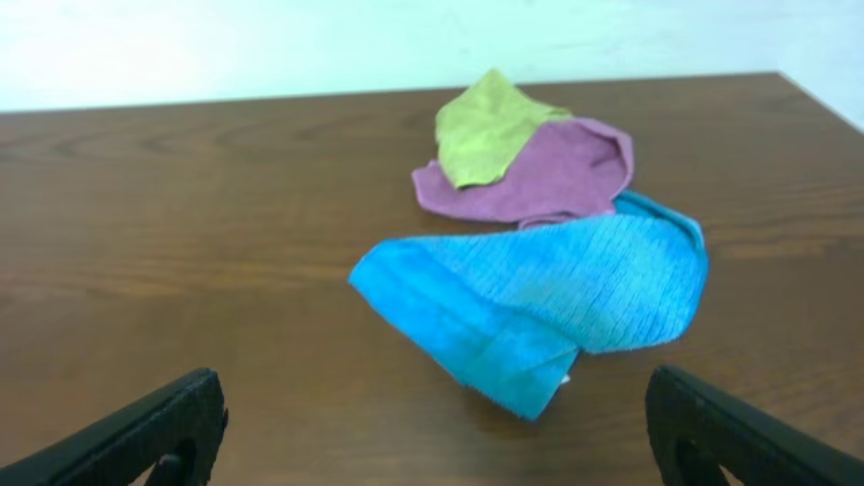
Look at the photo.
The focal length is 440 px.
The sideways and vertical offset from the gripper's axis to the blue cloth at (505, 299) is 0.06 m to the right and 0.12 m down.
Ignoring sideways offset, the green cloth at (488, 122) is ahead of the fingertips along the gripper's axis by 0.43 m.
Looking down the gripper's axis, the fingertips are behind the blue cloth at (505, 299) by 0.23 m.
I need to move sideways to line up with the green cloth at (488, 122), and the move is 0.06 m to the right.
